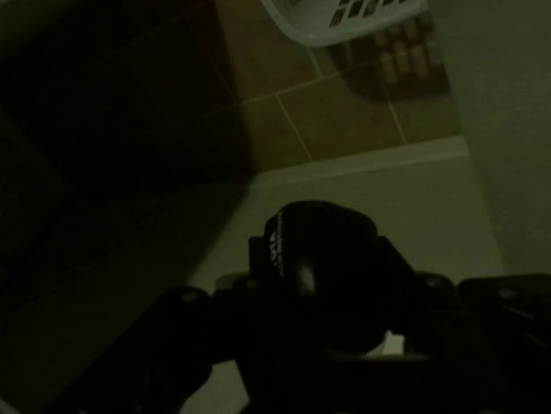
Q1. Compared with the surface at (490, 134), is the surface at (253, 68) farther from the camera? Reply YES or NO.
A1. YES.

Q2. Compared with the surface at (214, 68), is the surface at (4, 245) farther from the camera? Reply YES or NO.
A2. YES.

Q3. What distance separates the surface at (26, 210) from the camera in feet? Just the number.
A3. 5.8

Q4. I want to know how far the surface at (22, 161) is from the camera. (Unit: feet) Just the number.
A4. 5.7

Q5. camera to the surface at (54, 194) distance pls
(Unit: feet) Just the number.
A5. 6.2

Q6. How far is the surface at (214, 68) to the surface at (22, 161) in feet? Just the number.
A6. 3.7

